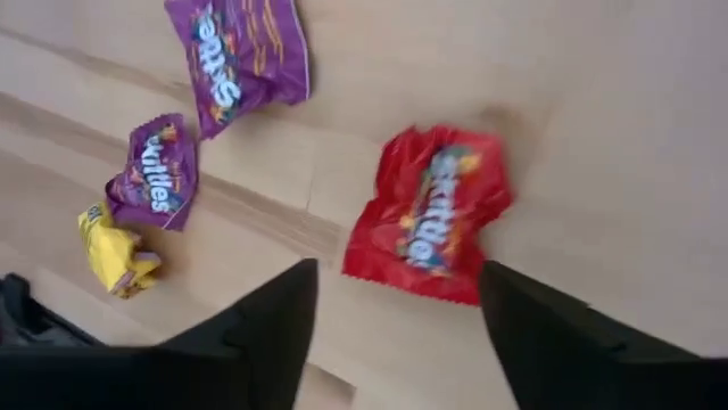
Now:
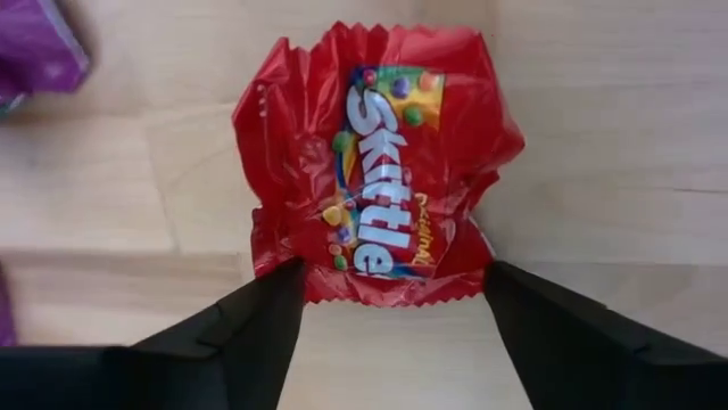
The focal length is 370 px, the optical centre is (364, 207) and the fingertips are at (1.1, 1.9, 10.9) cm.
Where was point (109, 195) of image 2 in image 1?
[285, 166]
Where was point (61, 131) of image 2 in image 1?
[276, 125]
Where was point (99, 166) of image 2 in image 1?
[287, 149]
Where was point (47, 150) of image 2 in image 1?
[263, 132]
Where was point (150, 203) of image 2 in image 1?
[305, 178]
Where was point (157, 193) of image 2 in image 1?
[311, 174]
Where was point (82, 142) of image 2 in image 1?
[285, 134]
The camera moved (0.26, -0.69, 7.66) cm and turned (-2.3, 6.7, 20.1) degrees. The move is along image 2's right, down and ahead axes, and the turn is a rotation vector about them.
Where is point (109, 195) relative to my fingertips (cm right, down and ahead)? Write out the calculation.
In image 1: (285, 166)
Lens distortion: small
Corrected for the turn = (285, 166) rotated by (2.3, -6.7, -20.1) degrees = (226, 188)
Disparity in x = 226 - 109 = 117 px
Pixels from centre = 226 - 364 = -138 px
Depth = (focal length × move right - pixels from centre × move ahead) / disparity = (370 × 0.26 - (-138) × 7.66) / 117 = (96.2 - (-1057.08)) / 117 = 1153.28 / 117 = 9.9 cm
Right of the camera = (x - centre x) × depth / focal length = (109 - 364) × 9.9 / 370 = -6.8 cm
Down from the camera = (y - centre y) × depth / focal length = (195 - 207) × 9.9 / 370 = -0.3 cm
Offset = (right, down, depth) - fingertips = (-6.8, -0.3, 9.9) - (1.1, 1.9, 10.9) = (-7.9, -2.2, -1.0) cm
Would closing now pinch that exact spot? no
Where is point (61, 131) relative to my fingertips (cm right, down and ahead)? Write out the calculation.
In image 1: (276, 125)
Lens distortion: small
Corrected for the turn = (276, 125) rotated by (2.3, -6.7, -20.1) degrees = (202, 151)
Disparity in x = 202 - 61 = 141 px
Pixels from centre = 202 - 364 = -162 px
Depth = (focal length × move right - pixels from centre × move ahead) / disparity = (370 × 0.26 - (-162) × 7.66) / 141 = (96.2 - (-1240.92)) / 141 = 1337.12 / 141 = 9.5 cm
Right of the camera = (x - centre x) × depth / focal length = (61 - 364) × 9.5 / 370 = -7.8 cm
Down from the camera = (y - centre y) × depth / focal length = (131 - 207) × 9.5 / 370 = -2.0 cm
Offset = (right, down, depth) - fingertips = (-7.8, -2.0, 9.5) - (1.1, 1.9, 10.9) = (-8.9, -3.9, -1.4) cm
Would closing now pinch that exact spot? no
